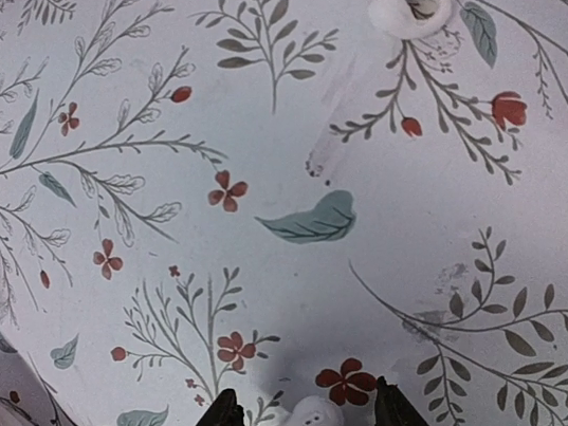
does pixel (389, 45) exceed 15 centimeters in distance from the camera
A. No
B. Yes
A
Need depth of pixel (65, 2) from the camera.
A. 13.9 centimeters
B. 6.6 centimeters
A
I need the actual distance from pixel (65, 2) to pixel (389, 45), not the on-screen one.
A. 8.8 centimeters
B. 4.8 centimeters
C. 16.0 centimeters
C
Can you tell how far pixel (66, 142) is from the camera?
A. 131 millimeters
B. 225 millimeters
A
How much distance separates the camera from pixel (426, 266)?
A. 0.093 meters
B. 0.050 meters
A
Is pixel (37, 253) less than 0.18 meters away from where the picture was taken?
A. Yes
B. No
A
